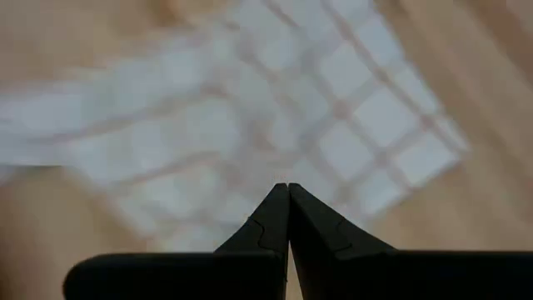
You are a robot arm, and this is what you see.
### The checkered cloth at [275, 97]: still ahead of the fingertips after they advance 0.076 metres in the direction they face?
Yep.

